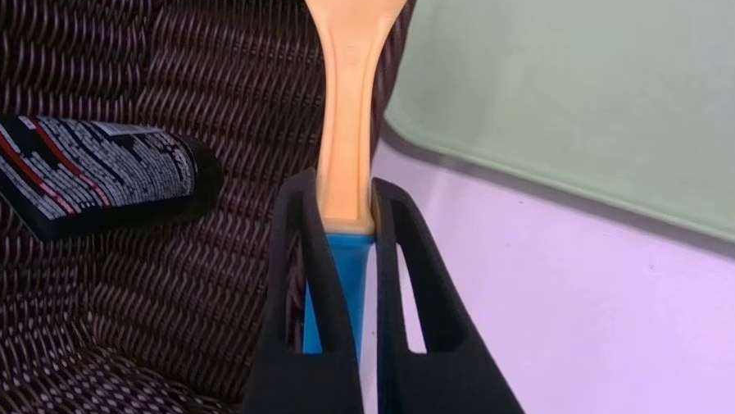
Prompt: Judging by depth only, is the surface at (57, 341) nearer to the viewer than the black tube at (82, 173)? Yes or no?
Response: No.

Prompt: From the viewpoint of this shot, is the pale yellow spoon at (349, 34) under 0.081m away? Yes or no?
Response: No.

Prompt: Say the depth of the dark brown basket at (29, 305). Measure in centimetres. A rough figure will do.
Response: About 27cm from the camera.

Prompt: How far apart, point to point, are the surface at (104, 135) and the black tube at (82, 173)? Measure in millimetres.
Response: Roughly 28mm in a straight line.

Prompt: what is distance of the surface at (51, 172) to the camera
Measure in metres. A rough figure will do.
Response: Roughly 0.19m.

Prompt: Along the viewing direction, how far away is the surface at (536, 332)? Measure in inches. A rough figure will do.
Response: The depth is 10in.

